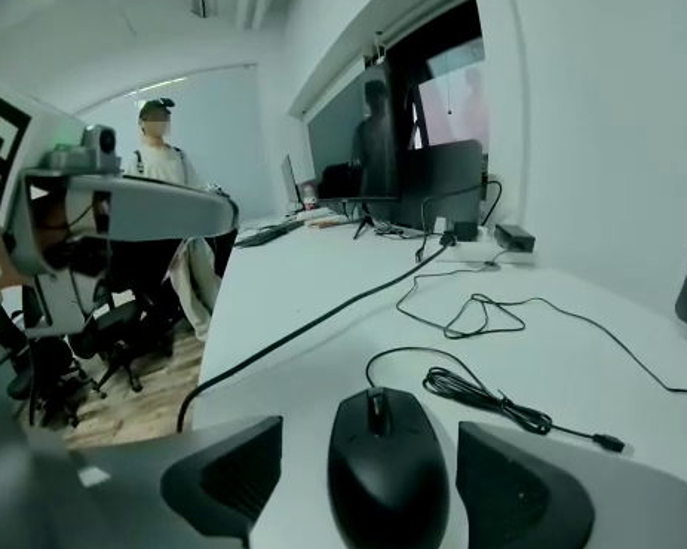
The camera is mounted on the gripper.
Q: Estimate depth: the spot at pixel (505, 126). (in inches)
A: 16
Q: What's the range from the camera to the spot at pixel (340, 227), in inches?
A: 35
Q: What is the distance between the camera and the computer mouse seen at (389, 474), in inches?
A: 3
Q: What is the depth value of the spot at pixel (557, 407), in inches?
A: 4
